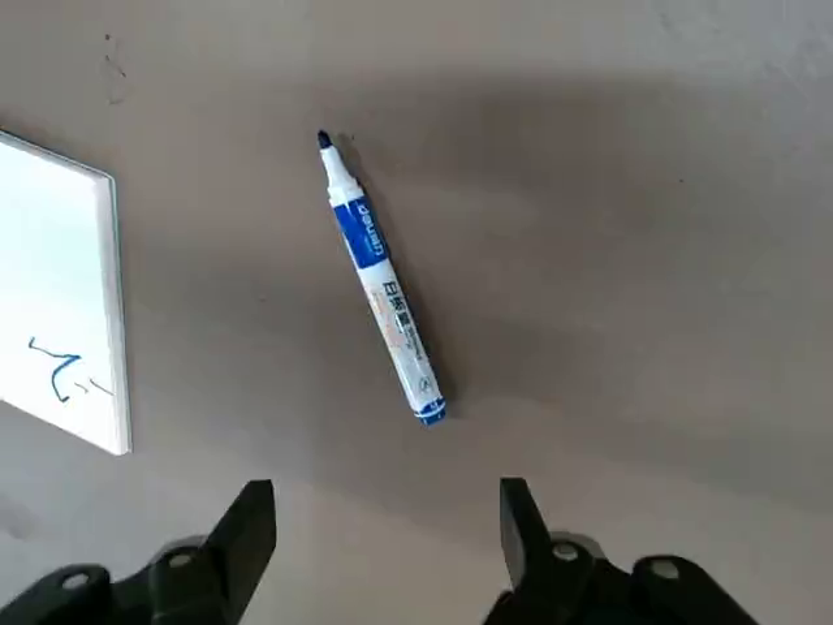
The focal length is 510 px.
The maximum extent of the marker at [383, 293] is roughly 13.6 cm.
